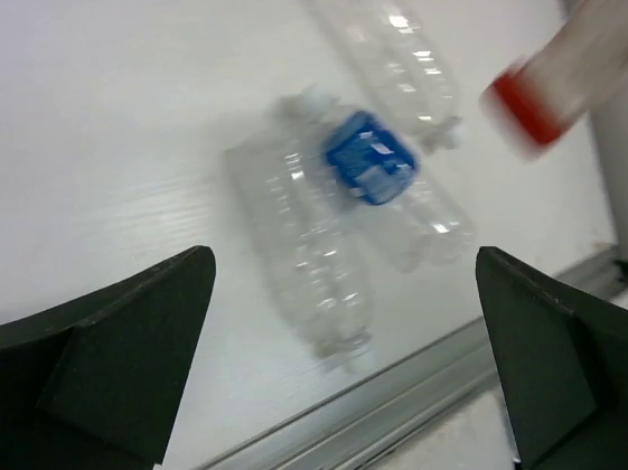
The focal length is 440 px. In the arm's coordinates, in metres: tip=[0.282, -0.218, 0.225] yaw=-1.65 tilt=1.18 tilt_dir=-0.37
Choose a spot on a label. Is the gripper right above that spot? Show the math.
Label: at (374, 165)
Spot straight below the gripper: (185, 278)
Offset right in the picture ≈ 0.132 m
Offset up in the picture ≈ 0.097 m
Picture right, in the arm's axes = (cos(yaw), sin(yaw)) = (cos(-1.65), sin(-1.65)) = (-0.079, -0.997)
Picture up, in the arm's axes = (-sin(yaw), cos(yaw)) = (0.997, -0.079)
Move = offset right × picture right + offset up × picture up = 0.132 × (-0.079, -0.997) + 0.097 × (0.997, -0.079) = (0.086, -0.139) m
New position = tip + move = (0.282, -0.218) + (0.086, -0.139) = (0.368, -0.357) m
Length of the move = √(0.086² + (-0.139)²) = 0.163 m
Lined up (within 0.02 m)? 0.163 ≥ 0.02, so no
